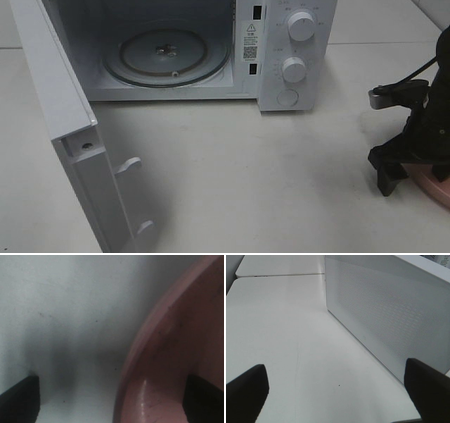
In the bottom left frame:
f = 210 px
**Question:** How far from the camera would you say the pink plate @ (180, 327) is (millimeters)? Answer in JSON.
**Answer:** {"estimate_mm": 106}

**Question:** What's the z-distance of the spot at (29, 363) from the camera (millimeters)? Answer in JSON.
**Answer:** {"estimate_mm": 118}

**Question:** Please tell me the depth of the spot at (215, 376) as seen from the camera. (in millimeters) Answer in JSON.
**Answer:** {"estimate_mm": 117}

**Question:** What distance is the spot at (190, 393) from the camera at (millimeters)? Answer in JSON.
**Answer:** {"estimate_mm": 112}

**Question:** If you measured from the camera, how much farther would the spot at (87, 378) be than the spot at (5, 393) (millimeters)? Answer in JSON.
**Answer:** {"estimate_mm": 28}

